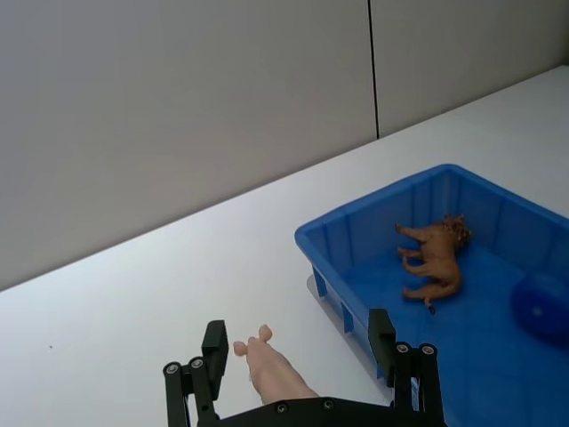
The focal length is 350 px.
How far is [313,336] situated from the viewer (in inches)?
11.75

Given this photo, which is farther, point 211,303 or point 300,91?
point 300,91

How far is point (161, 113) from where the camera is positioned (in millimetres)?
427

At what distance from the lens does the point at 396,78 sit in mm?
543

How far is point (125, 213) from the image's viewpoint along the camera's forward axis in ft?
1.51

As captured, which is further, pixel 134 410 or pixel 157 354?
pixel 157 354

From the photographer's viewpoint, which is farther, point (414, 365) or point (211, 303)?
point (211, 303)

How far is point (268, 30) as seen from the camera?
17.15 inches

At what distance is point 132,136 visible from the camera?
0.42 m

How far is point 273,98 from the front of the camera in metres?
0.48

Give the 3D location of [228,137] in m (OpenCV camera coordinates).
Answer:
(-0.079, -0.096, 0.475)

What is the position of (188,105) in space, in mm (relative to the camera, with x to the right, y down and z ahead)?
(-122, -128, 436)

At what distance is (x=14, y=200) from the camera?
1.304 feet

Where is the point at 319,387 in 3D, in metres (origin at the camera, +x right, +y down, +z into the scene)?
(0.025, 0.135, 0.262)

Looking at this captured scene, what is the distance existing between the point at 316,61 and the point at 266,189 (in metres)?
0.19

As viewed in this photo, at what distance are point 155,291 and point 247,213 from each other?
152 mm

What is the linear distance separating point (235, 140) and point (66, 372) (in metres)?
0.32

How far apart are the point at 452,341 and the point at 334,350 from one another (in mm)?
91

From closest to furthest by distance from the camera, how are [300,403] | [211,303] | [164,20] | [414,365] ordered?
[300,403] < [414,365] < [211,303] < [164,20]

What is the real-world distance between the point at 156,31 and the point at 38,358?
356 millimetres

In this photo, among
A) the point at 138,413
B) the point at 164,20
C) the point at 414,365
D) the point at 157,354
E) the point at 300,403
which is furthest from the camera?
the point at 164,20

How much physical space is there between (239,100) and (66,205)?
9.88 inches

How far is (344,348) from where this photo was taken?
28.4cm
